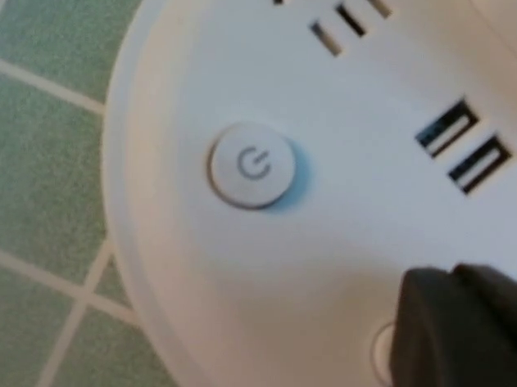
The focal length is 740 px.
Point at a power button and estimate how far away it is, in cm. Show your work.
Location: (251, 155)
Opposite edges: (209, 158), (294, 175)
Size in pixels = √((294 - 209)² + (175 - 158)²) = 87 px
True size ≈ 1.5 cm
Depth = focal length · true size / size in pixels = 740 · 1.5 / 87 = 12.8 cm
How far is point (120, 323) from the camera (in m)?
0.154
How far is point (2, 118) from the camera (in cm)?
16.3
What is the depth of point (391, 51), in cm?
13.8
